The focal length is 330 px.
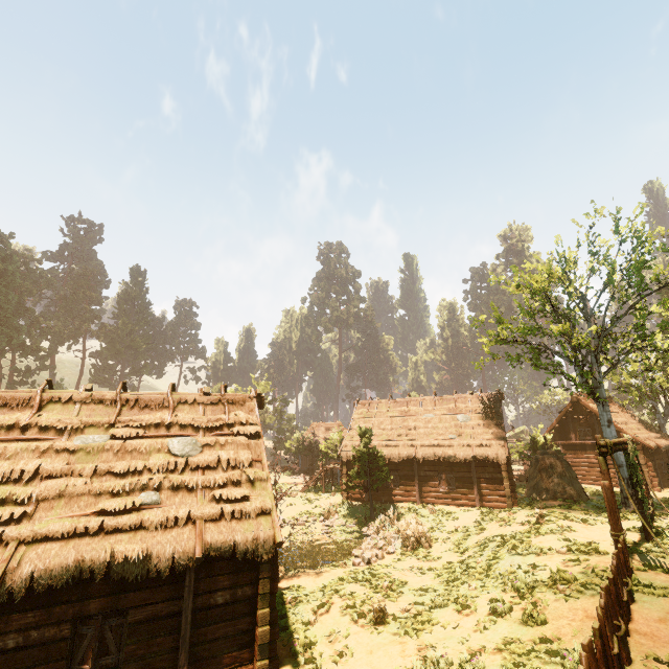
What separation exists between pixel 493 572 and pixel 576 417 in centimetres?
2925

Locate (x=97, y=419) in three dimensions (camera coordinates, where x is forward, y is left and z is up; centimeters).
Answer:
(1123, 795, -286)

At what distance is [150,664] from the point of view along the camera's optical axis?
8.12 meters

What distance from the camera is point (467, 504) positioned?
899 inches

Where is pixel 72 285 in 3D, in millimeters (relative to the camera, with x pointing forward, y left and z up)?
(58875, 46088, 8555)

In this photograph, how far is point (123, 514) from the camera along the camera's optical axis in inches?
350

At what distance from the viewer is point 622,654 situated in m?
6.62

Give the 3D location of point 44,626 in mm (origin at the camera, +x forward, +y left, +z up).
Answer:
(7586, 6578, -6626)

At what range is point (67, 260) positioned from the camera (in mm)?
68438

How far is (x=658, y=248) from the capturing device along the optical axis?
18812 mm

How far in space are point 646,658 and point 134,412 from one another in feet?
49.0

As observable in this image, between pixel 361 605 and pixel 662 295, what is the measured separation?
56.2 metres

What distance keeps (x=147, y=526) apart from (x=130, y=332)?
6519 cm

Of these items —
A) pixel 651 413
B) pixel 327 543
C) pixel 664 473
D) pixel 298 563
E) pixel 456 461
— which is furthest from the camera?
pixel 651 413

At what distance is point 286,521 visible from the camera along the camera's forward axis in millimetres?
22875

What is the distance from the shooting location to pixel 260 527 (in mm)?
9672

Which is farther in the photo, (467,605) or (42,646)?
(467,605)

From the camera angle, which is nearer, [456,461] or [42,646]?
[42,646]

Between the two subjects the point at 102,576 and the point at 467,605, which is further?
the point at 467,605

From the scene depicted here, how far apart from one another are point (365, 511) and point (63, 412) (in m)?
18.8

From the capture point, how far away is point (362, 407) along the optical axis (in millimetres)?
31359

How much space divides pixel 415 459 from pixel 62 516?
2142 cm

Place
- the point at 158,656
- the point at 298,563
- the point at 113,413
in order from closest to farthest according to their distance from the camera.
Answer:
the point at 158,656 → the point at 113,413 → the point at 298,563
